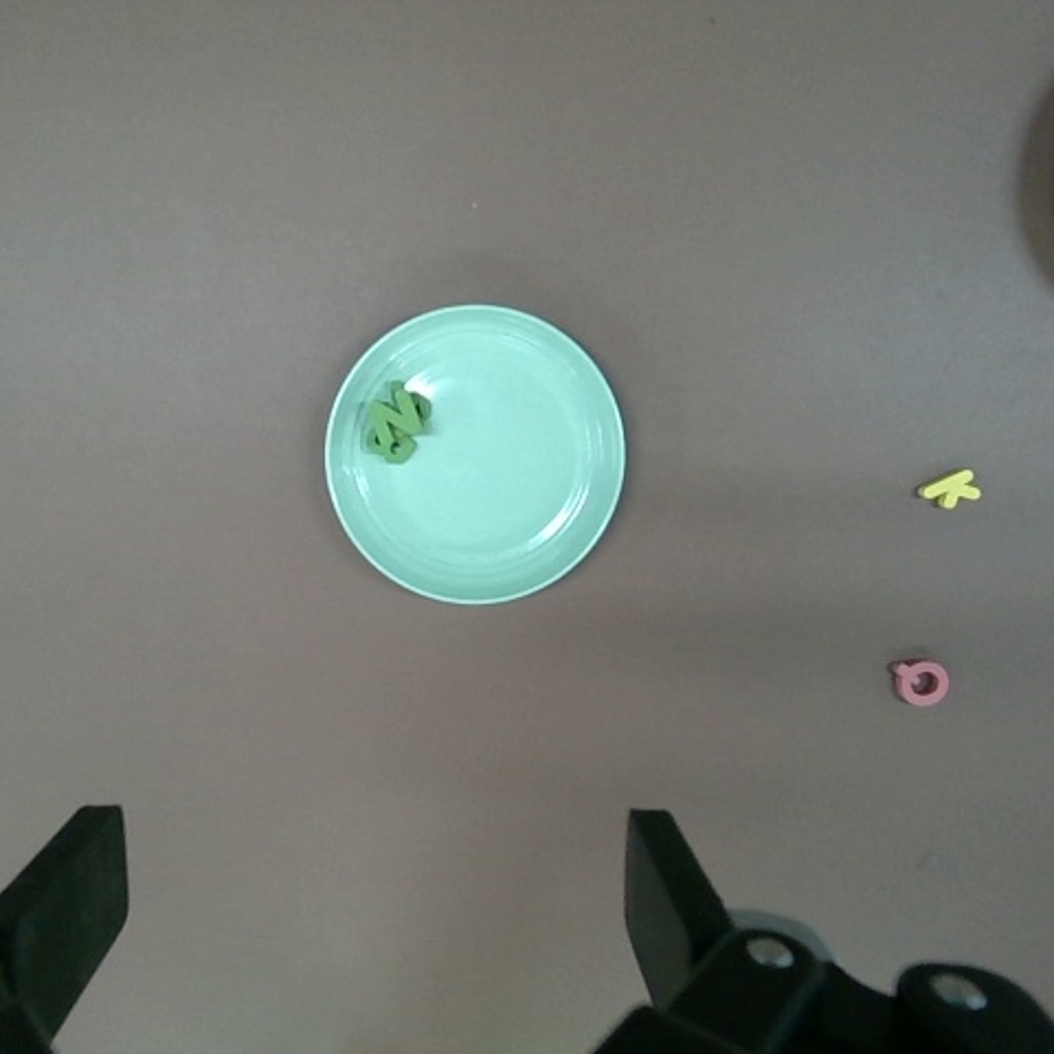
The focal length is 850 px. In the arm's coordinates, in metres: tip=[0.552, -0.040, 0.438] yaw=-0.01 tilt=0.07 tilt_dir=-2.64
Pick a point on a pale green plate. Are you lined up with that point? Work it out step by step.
Pale green plate: pixel (506, 492)
Going straight down, the gripper lands at: (452, 548)
Gap right in the picture ≈ 0.038 m
Gap up in the picture ≈ 0.038 m
Picture right, in the arm's axes = (cos(yaw), sin(yaw)) = (cos(-0.01), sin(-0.01)) = (1.000, -0.010)
Picture up, in the arm's axes = (-sin(yaw), cos(yaw)) = (0.010, 1.000)
Move = gap right * picture right + gap up * picture up = 0.038 * (1.000, -0.010) + 0.038 * (0.010, 1.000) = (0.038, 0.038) m
Target = tip + move = (0.552, -0.040) + (0.038, 0.038) = (0.590, -0.002) m
Distance to move = sqrt(0.038^2 + 0.038^2) = 0.054 m
Lined up (within 0.02 m)? 0.054 >= 0.02, so no
